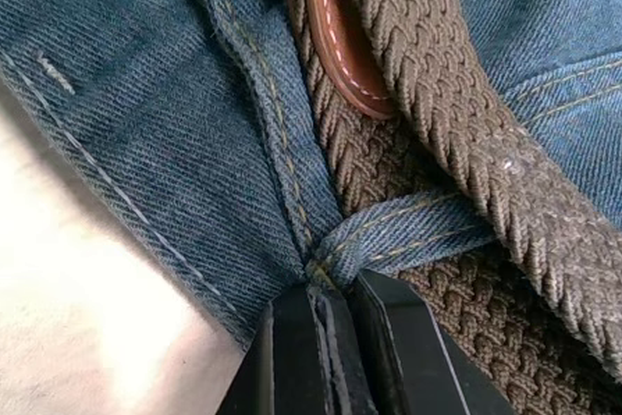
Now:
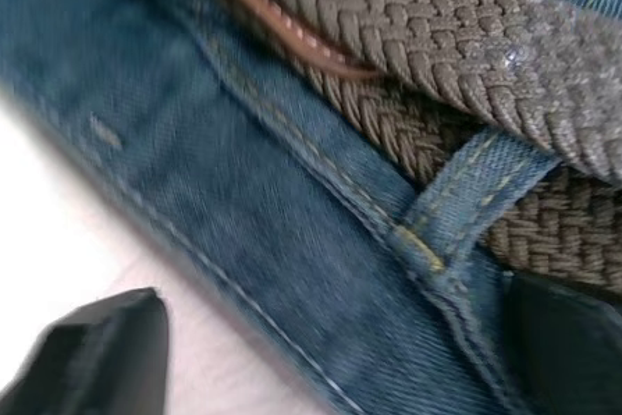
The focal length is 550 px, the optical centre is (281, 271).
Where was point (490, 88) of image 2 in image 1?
moved
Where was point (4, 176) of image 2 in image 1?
out of view
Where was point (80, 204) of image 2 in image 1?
out of view
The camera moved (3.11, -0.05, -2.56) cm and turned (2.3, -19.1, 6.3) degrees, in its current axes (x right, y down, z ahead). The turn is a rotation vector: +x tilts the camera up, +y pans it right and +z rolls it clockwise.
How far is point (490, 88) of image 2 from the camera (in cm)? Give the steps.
In image 1: it moved, so can't triangulate
Depth by eye ≈ 9.1 cm
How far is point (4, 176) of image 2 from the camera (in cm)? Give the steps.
In image 1: out of view, so can't triangulate
Depth by eye ≈ 14.1 cm
